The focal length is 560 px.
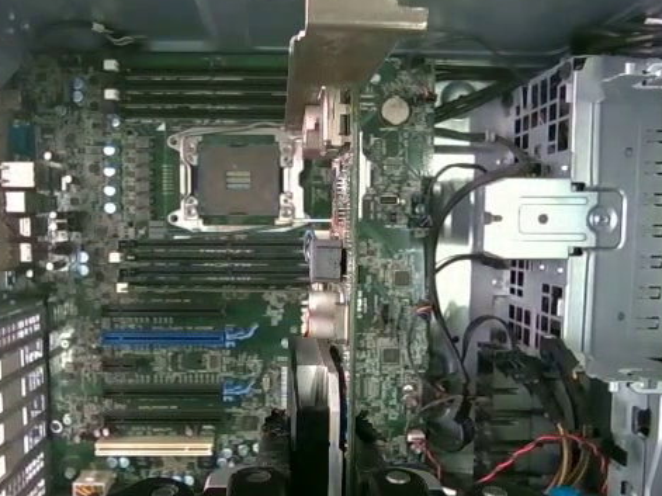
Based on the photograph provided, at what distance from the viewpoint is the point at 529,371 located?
34.5cm

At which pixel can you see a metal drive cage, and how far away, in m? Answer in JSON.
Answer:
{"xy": [603, 218], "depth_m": 0.346}

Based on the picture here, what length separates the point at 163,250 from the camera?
1.310 feet

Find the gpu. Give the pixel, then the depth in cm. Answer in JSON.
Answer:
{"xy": [321, 385], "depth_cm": 12.9}

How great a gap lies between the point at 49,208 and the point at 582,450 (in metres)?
0.393

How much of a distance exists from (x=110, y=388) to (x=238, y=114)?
0.225 m

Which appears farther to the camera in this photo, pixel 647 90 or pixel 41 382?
pixel 41 382

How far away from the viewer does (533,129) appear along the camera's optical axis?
400 mm

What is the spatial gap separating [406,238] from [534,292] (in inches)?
3.81

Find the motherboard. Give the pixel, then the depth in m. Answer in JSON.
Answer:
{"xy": [196, 176], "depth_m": 0.399}

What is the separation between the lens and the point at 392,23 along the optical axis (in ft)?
0.372

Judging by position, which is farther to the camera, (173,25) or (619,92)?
(173,25)

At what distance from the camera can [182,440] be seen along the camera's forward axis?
0.400 metres

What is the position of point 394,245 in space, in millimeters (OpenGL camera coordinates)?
(47, 2, -418)

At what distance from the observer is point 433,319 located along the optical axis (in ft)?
1.403

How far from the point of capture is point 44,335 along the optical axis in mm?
390

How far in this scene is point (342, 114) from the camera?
14.3 cm

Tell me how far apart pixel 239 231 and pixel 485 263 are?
0.190m

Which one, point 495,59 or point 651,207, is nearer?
point 651,207

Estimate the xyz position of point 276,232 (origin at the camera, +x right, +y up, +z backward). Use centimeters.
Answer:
(-4.1, 1.1, -40.7)
